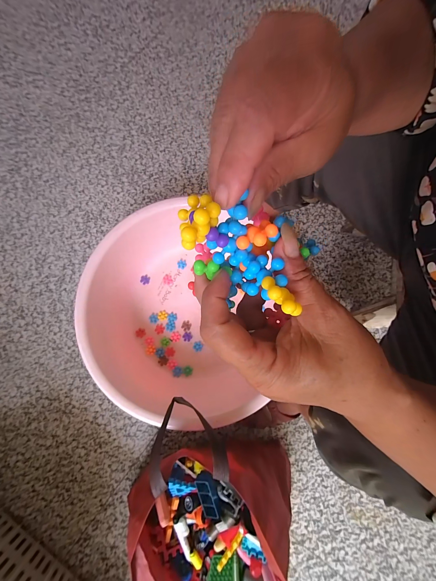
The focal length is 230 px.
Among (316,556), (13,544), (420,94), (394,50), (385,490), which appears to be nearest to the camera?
(394,50)

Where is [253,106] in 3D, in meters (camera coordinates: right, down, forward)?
(0.015, -0.078, 0.099)

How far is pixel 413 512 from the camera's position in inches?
9.17

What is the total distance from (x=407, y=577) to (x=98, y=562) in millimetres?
797

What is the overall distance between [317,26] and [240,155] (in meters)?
0.058

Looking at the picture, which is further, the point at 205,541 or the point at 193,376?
the point at 193,376

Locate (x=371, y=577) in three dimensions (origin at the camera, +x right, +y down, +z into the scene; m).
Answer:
(0.395, 0.741, 0.606)

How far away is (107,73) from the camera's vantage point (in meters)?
0.800

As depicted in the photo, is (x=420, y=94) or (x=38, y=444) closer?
(x=420, y=94)

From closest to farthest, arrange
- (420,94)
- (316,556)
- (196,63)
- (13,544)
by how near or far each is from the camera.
(420,94) < (13,544) < (316,556) < (196,63)

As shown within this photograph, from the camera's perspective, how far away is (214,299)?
132mm

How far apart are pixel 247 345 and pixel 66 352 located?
2.259ft

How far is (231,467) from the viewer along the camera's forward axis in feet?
1.291

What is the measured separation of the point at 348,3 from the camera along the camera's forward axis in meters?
0.853

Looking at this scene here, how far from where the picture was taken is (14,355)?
2.097 ft

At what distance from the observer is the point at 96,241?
0.691 m

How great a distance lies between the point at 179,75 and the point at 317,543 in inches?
57.32

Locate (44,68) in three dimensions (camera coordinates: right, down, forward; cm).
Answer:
(-59.1, -75.9, 80.1)

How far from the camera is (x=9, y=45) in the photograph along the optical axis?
2.671ft

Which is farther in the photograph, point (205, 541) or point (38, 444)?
point (38, 444)

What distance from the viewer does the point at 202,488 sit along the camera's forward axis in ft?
1.285

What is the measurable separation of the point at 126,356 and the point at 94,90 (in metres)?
0.879

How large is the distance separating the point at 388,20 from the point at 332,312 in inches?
9.85
